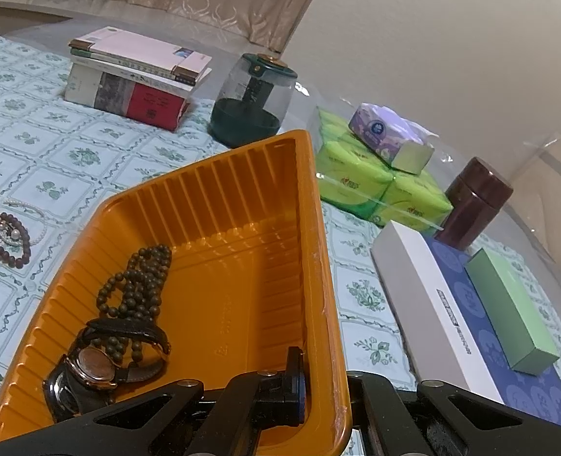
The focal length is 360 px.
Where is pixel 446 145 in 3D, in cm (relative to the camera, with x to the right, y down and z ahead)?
(71.1, -37.7, 144.3)

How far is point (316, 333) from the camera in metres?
0.112

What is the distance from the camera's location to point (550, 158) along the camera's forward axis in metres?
1.339

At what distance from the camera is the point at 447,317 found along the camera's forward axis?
0.368 meters

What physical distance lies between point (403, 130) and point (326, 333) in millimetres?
548

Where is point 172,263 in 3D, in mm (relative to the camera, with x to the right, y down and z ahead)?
(-97, 30, 316)

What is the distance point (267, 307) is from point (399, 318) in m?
0.237

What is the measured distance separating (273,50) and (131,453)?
2.089 meters

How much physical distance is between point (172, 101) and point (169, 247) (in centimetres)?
32.3

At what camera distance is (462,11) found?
3.748 ft

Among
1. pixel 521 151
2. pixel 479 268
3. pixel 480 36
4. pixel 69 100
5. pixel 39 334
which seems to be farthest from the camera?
pixel 521 151

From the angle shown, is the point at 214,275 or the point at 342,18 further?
the point at 342,18

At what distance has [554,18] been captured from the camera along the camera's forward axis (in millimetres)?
1075

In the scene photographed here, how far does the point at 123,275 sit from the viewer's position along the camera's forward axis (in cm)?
28.4

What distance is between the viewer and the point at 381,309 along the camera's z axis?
1.363 feet

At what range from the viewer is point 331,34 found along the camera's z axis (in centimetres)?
124.8

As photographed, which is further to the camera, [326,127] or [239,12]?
[239,12]

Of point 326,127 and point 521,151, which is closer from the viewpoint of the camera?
point 326,127

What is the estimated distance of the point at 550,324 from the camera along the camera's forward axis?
667 mm

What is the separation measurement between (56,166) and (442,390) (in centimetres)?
45.4

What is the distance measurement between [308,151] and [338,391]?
0.183 meters

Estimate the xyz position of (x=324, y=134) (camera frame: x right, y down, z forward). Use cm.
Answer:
(7.1, -15.7, 59.0)

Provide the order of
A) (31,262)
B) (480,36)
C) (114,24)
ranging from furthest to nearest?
(480,36) → (114,24) → (31,262)
